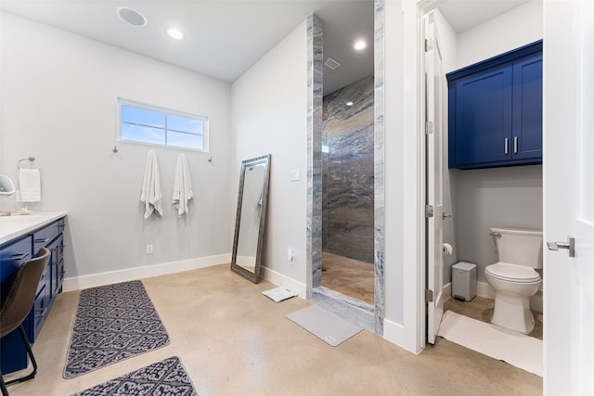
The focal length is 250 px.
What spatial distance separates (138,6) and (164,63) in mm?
1020

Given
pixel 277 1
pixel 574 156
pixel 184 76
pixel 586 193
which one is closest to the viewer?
pixel 586 193

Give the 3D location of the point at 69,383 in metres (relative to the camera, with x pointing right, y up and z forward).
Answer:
(-1.28, -1.04, 1.38)

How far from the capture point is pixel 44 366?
1.50 metres

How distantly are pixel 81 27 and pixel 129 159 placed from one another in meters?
1.44

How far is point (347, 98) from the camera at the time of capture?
13.4 ft

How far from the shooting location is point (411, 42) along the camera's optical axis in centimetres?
167

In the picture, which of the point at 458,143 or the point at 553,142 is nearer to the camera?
the point at 553,142

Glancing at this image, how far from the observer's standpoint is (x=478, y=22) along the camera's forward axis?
2564 mm

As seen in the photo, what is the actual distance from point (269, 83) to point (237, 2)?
91cm

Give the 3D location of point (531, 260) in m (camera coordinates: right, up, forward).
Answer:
(2.11, -0.56, 2.21)

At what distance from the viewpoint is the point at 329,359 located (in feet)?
5.22

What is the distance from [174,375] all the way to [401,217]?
68.7 inches

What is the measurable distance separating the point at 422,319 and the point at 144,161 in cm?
346

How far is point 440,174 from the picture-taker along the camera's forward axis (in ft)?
6.50

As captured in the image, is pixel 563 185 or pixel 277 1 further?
pixel 277 1

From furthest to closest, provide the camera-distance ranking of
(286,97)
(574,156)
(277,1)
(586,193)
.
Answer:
(286,97)
(277,1)
(574,156)
(586,193)

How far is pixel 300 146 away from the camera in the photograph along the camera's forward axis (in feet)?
8.63

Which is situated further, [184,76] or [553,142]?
[184,76]

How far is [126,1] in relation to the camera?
2279 mm

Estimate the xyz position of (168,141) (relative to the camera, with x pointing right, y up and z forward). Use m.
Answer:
(-1.79, 0.79, 3.41)

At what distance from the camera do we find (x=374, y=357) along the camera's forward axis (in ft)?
5.27

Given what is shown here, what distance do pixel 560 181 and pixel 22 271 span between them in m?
2.29
